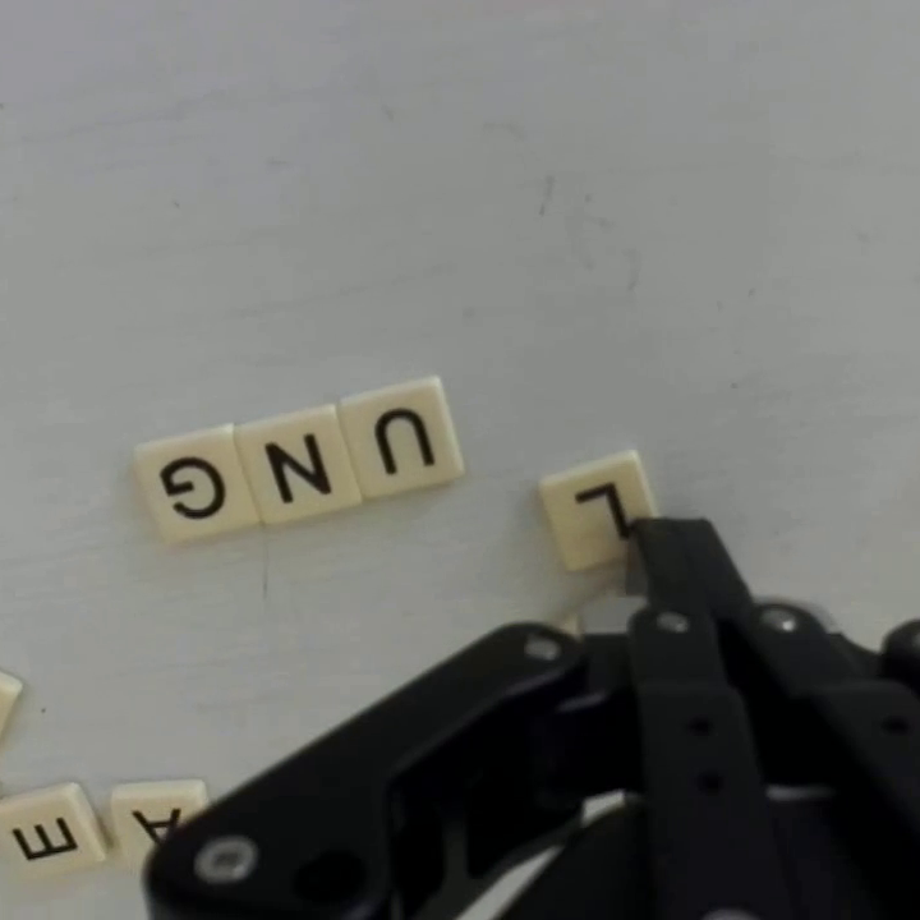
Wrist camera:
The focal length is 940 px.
I'd like to know the width of the lettered tile at 597,496. A rough figure will do.
Answer: 19 mm.
distance from camera to the lettered tile at 597,496?
A) 171 mm
B) 119 mm
Answer: A
